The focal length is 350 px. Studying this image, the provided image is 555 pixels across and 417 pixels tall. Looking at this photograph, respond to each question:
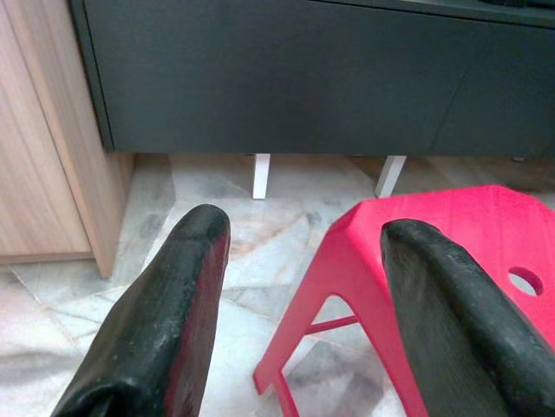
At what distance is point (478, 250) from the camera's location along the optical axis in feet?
1.10

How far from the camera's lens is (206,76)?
27.44 inches

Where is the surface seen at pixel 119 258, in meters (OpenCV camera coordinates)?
(-0.375, 0.121, 0.825)

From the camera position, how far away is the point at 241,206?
1.02 metres

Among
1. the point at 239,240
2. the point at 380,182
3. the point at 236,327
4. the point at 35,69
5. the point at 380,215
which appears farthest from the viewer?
the point at 380,182

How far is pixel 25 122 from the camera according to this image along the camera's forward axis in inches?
20.53

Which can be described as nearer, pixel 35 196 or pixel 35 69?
pixel 35 69

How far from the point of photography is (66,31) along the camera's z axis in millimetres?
577

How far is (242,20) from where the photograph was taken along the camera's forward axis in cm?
63.9

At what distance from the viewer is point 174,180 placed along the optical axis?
107.3 centimetres

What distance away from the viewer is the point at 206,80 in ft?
2.30

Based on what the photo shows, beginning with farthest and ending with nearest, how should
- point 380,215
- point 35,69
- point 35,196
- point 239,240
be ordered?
point 239,240, point 35,196, point 35,69, point 380,215

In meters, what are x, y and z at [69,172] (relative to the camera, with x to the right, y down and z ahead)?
(-0.353, -0.057, 0.594)

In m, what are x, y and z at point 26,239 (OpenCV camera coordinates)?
(-0.480, 0.062, 0.668)

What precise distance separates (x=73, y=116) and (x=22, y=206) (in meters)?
0.18

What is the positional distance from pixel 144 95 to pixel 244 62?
207mm

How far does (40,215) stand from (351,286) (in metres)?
0.59

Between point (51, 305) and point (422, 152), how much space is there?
3.023 feet

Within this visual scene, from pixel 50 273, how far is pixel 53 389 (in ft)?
0.85

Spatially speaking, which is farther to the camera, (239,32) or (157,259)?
(239,32)

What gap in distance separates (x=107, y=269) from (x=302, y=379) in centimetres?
46.5

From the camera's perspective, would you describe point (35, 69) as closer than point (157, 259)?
No

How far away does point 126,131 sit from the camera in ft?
2.43
